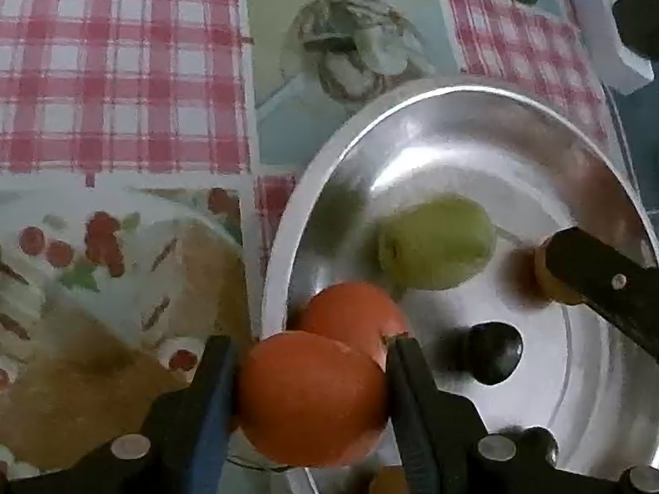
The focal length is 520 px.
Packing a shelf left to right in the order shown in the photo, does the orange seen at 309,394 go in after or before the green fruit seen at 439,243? before
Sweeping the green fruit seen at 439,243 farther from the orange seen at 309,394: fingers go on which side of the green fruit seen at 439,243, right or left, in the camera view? left
